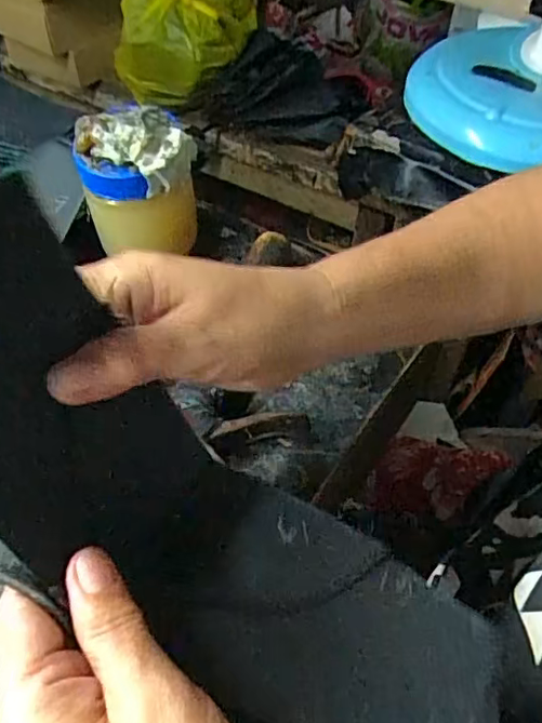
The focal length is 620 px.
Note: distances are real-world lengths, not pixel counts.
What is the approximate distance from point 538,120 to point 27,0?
940 mm

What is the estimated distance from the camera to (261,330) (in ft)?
0.772

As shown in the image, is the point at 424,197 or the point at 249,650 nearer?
the point at 249,650

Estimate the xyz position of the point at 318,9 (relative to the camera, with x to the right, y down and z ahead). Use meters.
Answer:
(0.162, -1.208, 2.150)

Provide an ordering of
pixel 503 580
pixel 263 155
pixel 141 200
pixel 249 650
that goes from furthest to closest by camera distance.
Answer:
pixel 263 155
pixel 141 200
pixel 503 580
pixel 249 650

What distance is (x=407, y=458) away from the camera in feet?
2.045

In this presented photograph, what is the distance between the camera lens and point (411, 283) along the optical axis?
0.278 m

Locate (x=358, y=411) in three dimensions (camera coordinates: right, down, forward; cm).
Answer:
(5.4, 3.1, 37.9)

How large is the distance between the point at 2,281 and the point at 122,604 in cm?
45.4

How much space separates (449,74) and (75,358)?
68.1cm

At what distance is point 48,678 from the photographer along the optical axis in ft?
0.588

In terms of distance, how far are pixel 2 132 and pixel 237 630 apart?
520 millimetres

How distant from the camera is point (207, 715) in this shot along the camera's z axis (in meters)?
0.182

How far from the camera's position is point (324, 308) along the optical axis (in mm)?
253

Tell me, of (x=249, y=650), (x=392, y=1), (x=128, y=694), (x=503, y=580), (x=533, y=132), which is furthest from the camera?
(x=392, y=1)

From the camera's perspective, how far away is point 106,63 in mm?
1217

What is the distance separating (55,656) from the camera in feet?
0.615

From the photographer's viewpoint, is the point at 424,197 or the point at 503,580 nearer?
the point at 503,580

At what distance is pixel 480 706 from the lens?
23.5cm

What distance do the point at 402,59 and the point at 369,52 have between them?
0.493 ft

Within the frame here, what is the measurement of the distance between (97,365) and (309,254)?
11.65 inches

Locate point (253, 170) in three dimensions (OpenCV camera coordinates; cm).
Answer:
(-3.2, -34.4, 111.8)

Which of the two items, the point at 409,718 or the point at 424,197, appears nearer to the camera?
the point at 409,718
